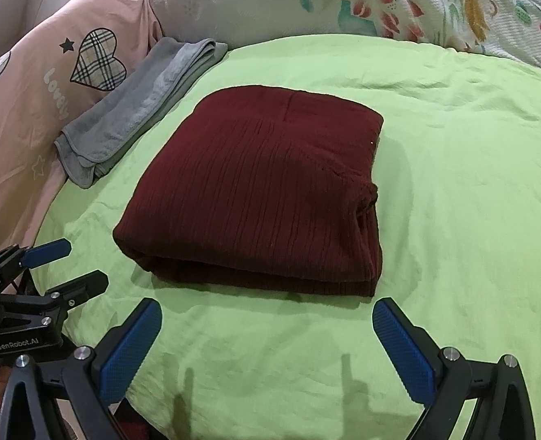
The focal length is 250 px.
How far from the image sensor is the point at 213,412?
14.4 centimetres

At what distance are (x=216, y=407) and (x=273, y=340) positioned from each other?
0.070 m

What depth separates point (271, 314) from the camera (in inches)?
7.16

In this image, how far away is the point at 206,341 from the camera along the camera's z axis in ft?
0.591

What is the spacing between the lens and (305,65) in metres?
0.401

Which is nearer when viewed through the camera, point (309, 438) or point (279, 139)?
point (309, 438)

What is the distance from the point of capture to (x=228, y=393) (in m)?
0.152

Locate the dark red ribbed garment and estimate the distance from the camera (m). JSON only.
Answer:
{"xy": [264, 199], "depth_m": 0.182}

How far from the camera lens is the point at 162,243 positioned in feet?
0.606

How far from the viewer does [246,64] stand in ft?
1.555

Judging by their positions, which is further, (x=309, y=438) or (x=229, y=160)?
(x=229, y=160)

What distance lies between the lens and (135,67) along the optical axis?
580 mm

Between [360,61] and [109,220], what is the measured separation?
1.609 feet

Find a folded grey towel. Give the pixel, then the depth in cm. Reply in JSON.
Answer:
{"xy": [138, 109], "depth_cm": 46.5}

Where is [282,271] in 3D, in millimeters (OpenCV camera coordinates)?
(8, 34, 167)

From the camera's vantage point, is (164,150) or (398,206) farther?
(164,150)

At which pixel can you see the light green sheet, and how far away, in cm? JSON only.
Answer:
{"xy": [473, 203], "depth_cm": 18.0}

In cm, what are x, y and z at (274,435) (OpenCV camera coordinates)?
(0.4, 14.8, 12.6)

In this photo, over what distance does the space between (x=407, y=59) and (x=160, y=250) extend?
48.0 centimetres

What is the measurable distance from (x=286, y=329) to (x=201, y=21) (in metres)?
0.740
